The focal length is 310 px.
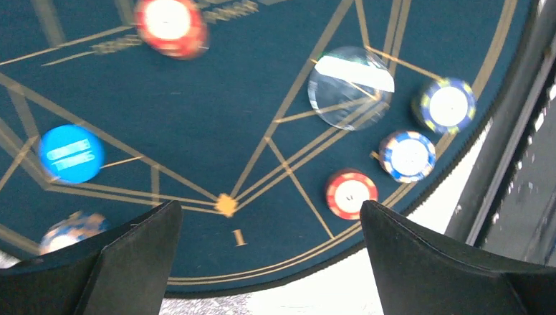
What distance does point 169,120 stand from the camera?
0.850ft

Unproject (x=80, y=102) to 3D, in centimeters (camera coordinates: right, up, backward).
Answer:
(-16.6, 4.6, -25.7)

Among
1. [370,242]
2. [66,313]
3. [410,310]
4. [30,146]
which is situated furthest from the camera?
[30,146]

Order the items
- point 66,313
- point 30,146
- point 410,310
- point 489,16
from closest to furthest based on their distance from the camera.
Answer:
1. point 66,313
2. point 410,310
3. point 489,16
4. point 30,146

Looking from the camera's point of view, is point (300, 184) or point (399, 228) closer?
point (399, 228)

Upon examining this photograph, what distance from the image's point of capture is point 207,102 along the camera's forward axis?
0.255 m

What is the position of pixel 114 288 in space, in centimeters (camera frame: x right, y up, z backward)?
(-4.6, -3.7, -8.4)

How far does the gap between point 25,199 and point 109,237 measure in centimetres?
25.3

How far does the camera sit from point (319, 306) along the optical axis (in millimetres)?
296

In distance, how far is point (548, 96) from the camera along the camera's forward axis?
10.05 inches

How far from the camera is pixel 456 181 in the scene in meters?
0.270

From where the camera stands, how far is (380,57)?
246mm

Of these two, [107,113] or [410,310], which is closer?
[410,310]

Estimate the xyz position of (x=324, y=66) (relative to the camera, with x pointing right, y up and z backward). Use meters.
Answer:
(0.037, 0.072, -0.247)

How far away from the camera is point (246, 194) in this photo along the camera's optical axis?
0.270 m

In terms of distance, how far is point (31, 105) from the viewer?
258 mm

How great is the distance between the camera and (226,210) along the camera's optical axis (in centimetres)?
27.4

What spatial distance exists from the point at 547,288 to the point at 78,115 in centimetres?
30.4

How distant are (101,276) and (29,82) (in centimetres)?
25.7

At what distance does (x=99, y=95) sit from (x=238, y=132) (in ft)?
0.392

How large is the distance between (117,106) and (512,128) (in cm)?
34.0

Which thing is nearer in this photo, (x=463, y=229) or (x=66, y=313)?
(x=66, y=313)

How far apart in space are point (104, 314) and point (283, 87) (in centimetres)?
20.5
